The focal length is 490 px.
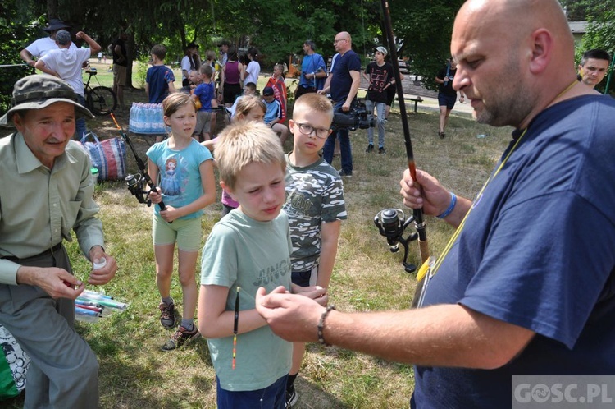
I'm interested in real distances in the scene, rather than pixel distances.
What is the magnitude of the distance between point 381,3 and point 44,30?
8.78 m

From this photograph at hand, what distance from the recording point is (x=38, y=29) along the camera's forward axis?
32.3 feet

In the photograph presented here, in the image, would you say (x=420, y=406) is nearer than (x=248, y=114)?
Yes

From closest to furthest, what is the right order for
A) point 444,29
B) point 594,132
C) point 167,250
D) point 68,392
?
1. point 594,132
2. point 68,392
3. point 167,250
4. point 444,29

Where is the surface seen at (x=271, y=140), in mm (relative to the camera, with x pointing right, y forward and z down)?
(-153, 2100, -276)

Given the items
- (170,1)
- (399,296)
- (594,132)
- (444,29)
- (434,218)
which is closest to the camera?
(594,132)

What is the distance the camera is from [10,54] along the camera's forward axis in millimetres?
8891

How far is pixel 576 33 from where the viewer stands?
3322 centimetres

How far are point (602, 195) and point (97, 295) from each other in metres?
3.86

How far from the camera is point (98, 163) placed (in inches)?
282

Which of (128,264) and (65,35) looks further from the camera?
(65,35)

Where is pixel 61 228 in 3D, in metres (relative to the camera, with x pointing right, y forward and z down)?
(-1.29, 2.56, 0.13)

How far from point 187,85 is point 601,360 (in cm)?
1210

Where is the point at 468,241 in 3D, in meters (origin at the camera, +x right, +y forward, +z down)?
(0.45, 1.37, 0.10)

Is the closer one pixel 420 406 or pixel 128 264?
pixel 420 406

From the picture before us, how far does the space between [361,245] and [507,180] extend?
4.48 meters

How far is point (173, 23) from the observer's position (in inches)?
469

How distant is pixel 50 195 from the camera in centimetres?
245

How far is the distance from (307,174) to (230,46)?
11.5 metres

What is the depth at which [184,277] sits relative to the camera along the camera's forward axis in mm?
3648

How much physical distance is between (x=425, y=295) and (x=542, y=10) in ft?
3.13

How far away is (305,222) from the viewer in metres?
2.88

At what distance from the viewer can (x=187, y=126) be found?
11.9 ft
